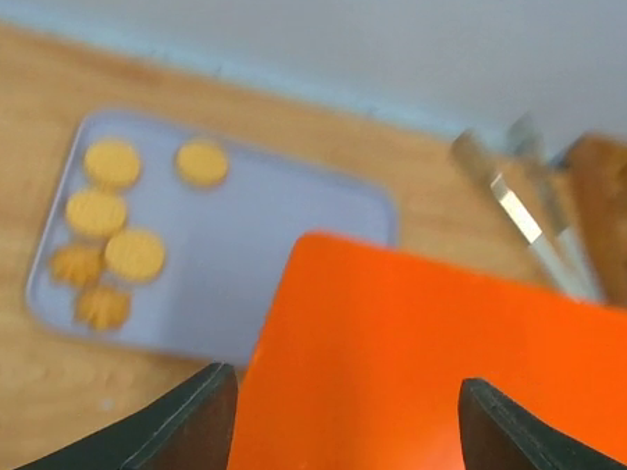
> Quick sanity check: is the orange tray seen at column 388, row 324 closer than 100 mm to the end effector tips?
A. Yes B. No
B.
